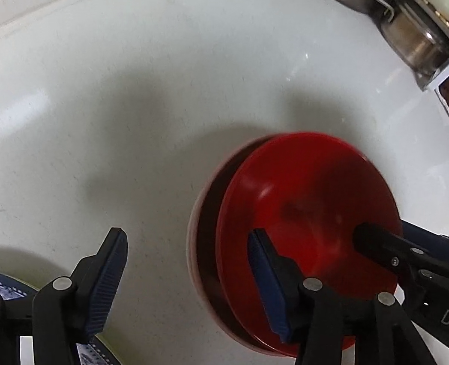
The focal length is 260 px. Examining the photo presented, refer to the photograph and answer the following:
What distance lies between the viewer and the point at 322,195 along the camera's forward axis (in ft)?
0.552

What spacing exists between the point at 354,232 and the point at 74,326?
0.149 m

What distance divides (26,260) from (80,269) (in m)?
0.120

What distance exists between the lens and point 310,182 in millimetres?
165

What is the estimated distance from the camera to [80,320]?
0.062 m

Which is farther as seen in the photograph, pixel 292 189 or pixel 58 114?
pixel 58 114

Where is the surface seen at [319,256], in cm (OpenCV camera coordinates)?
(6.7, 5.1, 17.0)

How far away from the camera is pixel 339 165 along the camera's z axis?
0.507 ft

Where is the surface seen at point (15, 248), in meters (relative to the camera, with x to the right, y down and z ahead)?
(-0.154, 0.054, 0.148)

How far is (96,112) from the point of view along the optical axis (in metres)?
0.198

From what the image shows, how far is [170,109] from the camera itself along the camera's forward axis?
0.215 metres

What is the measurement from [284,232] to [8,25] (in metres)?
0.389

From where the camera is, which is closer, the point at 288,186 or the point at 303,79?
the point at 288,186

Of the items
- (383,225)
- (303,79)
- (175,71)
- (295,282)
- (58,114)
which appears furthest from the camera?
(303,79)

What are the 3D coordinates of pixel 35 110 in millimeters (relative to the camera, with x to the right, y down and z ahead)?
(-166, -63, 184)

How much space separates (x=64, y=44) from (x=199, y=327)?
296 mm

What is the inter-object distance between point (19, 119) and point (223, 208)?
0.203 metres

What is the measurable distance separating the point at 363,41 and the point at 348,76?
12.2 cm

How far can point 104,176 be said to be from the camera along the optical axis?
183mm

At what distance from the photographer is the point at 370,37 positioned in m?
0.354

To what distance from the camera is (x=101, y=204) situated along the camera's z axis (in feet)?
0.579

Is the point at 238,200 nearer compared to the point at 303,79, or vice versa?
the point at 238,200

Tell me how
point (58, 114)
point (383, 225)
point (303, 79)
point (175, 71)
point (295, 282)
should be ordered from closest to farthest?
point (295, 282) < point (383, 225) < point (58, 114) < point (175, 71) < point (303, 79)
